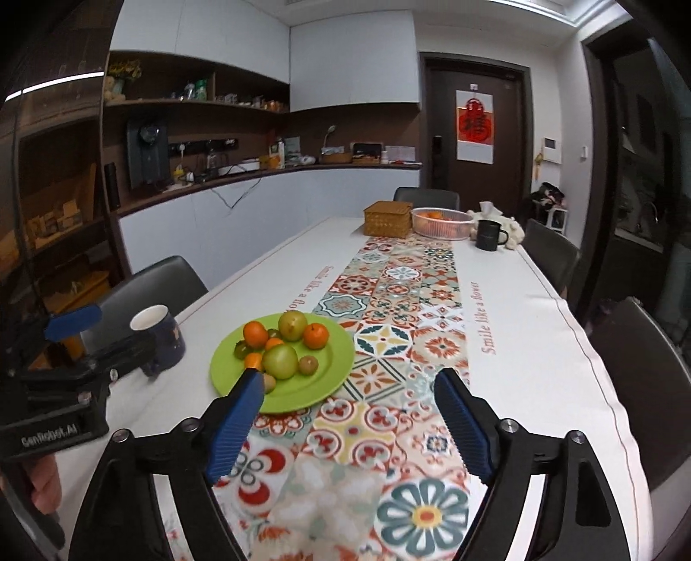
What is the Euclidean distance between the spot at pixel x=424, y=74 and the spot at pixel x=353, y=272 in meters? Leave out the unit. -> 2.01
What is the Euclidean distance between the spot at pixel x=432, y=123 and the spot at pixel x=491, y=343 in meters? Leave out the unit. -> 2.24
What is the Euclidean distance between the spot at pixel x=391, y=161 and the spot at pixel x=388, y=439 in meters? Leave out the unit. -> 2.13
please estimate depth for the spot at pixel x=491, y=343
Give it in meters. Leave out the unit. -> 0.41
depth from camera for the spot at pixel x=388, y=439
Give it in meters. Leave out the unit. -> 0.27
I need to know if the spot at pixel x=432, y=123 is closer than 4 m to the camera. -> yes
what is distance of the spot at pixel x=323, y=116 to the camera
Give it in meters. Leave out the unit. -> 1.94
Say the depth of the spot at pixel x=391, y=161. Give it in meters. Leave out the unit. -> 1.96
